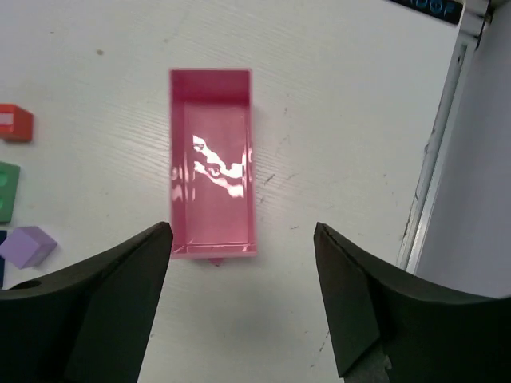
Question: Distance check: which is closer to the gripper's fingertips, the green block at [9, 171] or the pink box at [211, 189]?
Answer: The pink box.

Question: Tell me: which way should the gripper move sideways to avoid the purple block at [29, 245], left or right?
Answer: Right.

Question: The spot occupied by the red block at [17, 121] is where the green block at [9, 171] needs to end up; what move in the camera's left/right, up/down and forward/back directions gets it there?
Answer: Right by 1.2 centimetres, then up by 5.0 centimetres, then back by 0.6 centimetres.

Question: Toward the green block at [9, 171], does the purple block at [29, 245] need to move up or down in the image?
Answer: Up.

